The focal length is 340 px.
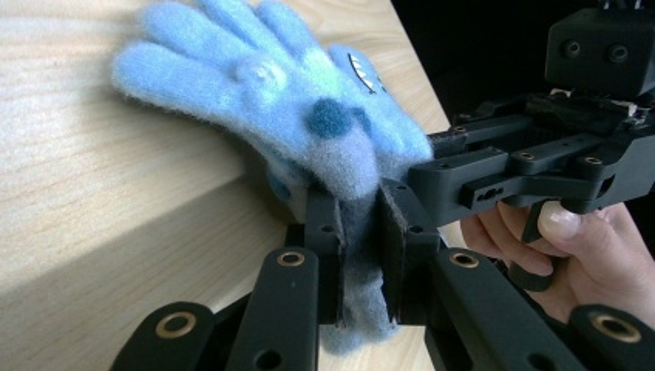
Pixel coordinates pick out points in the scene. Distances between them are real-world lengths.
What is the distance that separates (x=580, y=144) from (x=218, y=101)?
0.15 meters

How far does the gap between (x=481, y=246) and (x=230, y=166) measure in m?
0.17

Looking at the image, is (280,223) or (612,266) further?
(612,266)

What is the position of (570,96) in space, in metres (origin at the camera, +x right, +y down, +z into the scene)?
(0.127, -0.046, 0.172)

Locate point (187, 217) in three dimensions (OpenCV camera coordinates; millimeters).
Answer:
(-41, 10, 98)

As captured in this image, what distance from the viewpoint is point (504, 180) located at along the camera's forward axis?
125 millimetres

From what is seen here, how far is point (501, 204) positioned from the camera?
187 millimetres

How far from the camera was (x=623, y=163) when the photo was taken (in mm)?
131

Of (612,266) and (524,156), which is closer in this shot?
(524,156)

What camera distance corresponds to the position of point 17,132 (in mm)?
73

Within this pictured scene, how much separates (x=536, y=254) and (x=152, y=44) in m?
0.21

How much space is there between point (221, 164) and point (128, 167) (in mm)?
31

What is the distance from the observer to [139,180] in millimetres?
91

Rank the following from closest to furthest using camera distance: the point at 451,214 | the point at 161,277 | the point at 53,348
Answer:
the point at 53,348 < the point at 161,277 < the point at 451,214

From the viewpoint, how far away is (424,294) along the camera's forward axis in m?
0.07

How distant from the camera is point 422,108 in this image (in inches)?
13.17

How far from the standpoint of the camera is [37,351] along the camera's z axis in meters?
0.06

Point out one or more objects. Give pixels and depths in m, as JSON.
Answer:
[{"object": "glove", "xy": [294, 108], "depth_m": 0.086}]
